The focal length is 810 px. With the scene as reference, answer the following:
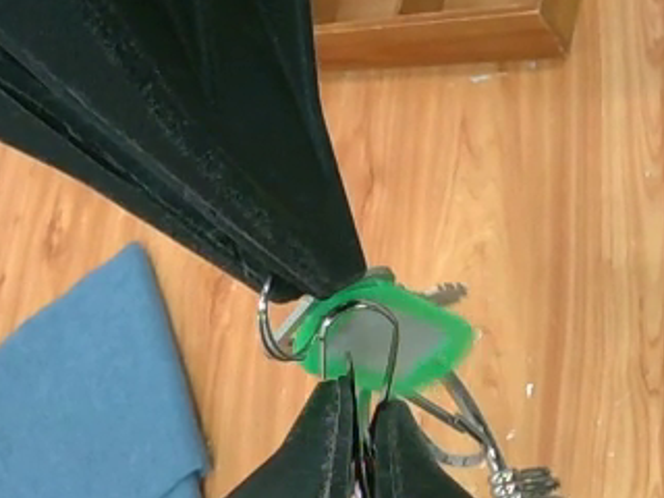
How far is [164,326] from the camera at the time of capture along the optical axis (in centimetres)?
56.5

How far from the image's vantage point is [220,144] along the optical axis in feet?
0.345

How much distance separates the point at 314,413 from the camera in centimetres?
12.4

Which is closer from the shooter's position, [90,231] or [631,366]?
[631,366]

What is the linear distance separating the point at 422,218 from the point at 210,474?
0.693 feet

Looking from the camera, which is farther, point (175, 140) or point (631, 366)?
point (631, 366)

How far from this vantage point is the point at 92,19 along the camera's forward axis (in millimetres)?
89

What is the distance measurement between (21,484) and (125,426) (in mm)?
105

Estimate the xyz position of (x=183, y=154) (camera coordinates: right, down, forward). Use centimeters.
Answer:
(-1.8, -1.2, 10.2)

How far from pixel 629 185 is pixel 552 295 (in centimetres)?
7.0

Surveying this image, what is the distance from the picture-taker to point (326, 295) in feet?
0.409

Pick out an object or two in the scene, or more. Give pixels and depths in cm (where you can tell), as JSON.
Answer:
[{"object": "green key tag", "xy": [436, 343], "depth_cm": 14.2}, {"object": "keyring", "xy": [395, 343]}]

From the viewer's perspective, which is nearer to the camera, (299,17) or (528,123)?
(299,17)

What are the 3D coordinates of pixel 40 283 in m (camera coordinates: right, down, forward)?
(-0.238, 0.029, 0.674)

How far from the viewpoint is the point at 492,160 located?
0.471 metres

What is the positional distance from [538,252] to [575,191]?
0.038m

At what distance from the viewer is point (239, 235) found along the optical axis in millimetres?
113

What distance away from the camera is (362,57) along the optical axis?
20.89 inches
